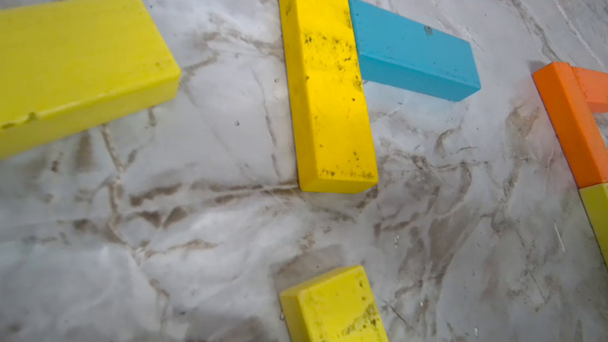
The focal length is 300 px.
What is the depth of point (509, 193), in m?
0.185
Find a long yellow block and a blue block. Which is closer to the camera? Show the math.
Long yellow block: pixel (339, 339), depth ~ 9.7 cm
Blue block: pixel (411, 57), depth ~ 15.0 cm
Compare the depths: 9.7 < 15.0
Closer: long yellow block
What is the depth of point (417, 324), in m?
0.131
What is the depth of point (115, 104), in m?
0.091
